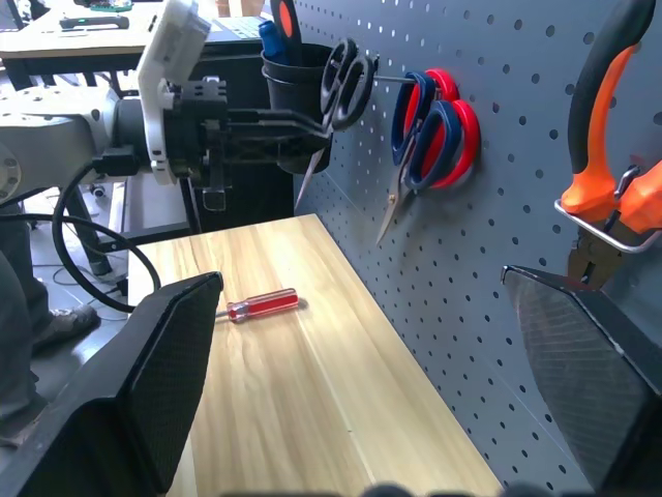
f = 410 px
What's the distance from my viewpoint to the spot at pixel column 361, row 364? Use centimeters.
43.4 centimeters from the camera.
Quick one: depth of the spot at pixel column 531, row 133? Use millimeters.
Looks like 235 millimeters.
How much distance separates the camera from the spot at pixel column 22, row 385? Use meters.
0.904 meters from the camera.
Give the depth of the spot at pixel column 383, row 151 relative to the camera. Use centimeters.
Estimated at 40.9 centimeters.
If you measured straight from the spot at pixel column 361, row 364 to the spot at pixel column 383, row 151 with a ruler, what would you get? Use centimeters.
I get 22.4 centimeters.
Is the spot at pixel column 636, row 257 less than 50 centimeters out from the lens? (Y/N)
Y.
